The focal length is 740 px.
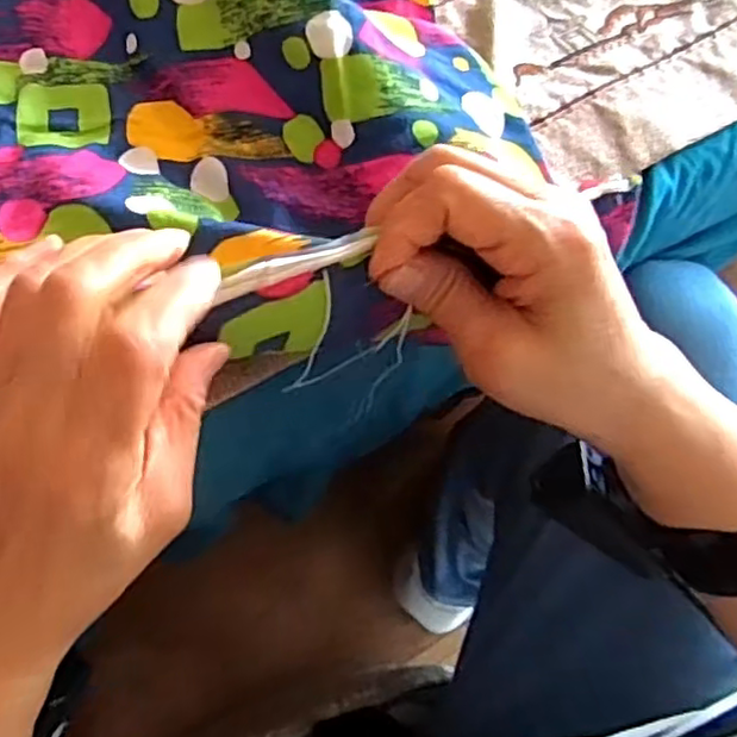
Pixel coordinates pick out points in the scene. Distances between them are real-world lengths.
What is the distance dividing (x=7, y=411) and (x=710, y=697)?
0.41 metres

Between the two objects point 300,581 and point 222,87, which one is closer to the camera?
point 222,87

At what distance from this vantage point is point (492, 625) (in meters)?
0.50

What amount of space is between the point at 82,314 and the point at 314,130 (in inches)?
7.28

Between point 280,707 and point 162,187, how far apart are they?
26.99 inches

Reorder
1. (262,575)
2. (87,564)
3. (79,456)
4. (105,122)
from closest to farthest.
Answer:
(79,456) → (87,564) → (105,122) → (262,575)

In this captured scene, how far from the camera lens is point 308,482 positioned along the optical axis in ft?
1.57

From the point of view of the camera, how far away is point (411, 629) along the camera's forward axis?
2.807 feet

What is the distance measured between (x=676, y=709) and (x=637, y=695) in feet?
0.06

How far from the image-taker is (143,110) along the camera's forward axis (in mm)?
339

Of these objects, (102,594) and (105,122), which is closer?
(102,594)

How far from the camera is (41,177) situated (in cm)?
30.0

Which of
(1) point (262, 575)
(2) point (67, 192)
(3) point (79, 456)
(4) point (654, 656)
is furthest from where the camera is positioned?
(1) point (262, 575)

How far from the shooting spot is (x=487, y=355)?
25.4 centimetres

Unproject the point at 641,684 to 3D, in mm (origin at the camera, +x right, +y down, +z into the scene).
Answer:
(144, 170, 465)

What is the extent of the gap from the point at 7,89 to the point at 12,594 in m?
0.25

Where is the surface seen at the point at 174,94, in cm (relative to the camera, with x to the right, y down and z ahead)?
(-9.5, -13.5, 34.4)

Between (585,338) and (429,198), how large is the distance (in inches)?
2.59

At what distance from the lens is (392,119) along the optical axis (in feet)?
1.07

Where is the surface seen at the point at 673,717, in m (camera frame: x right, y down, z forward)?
(0.153, 0.178, 0.446)

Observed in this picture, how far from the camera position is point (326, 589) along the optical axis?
86.7cm

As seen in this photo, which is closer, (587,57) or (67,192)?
(67,192)

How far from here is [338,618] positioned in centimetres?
86.3
